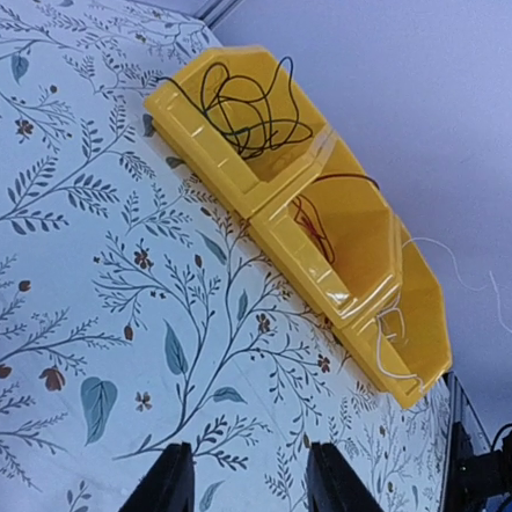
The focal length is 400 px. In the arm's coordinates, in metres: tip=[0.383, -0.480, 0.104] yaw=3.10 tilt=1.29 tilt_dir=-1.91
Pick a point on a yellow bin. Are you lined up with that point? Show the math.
Yellow bin: at (419, 351)
Spot straight below the gripper: (89, 481)
Error right in the image ≈ 0.304 m
Error up in the image ≈ 0.160 m
Image right, in the arm's axes = (cos(yaw), sin(yaw)) = (cos(3.10), sin(3.10)) = (-0.999, 0.042)
Image up, in the arm's axes = (-sin(yaw), cos(yaw)) = (-0.042, -0.999)
Move = error right × image right + error up × image up = 0.304 × (-0.999, 0.042) + 0.160 × (-0.042, -0.999) = (-0.310, -0.147) m
Goal = tip + move = (0.383, -0.480) + (-0.310, -0.147) = (0.073, -0.627) m
Distance to move = √((-0.310)² + (-0.147)²) = 0.343 m
Lined up (within 0.02 m)? 0.343 ≥ 0.02, so no
